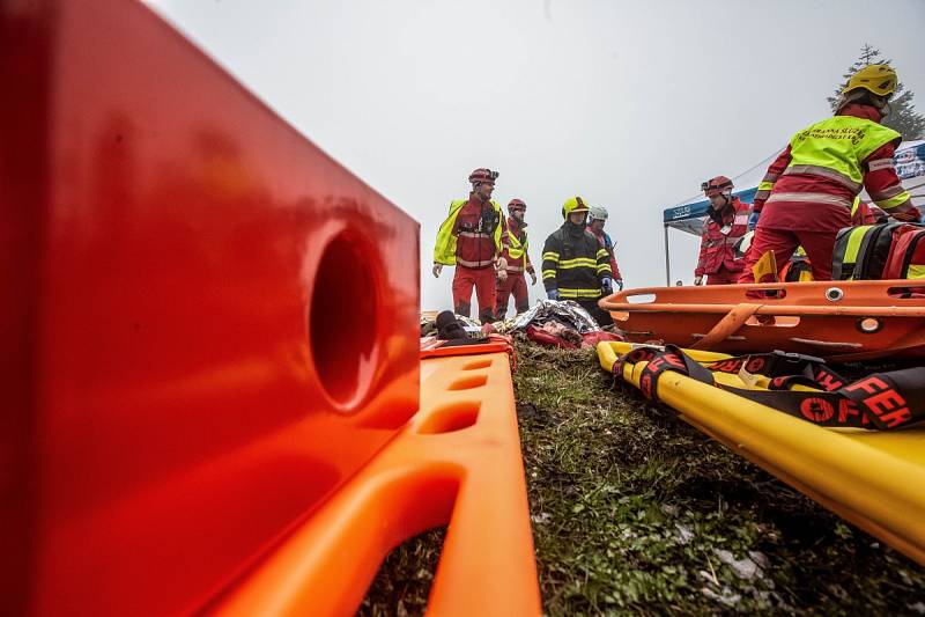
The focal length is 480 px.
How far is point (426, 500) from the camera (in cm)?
92.2
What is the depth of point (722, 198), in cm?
462.3
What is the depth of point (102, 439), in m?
0.66
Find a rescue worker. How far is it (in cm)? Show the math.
Pixel: (474, 247)
Endpoints: (467, 316), (479, 168)
Size in the image = sqrt((479 - 467)^2 + (316 - 168)^2) = 148 px
Actual size ≈ 144.4 cm
Depth = focal length * actual size / size in the image = 480 * 144.4 / 148 = 468.3 cm
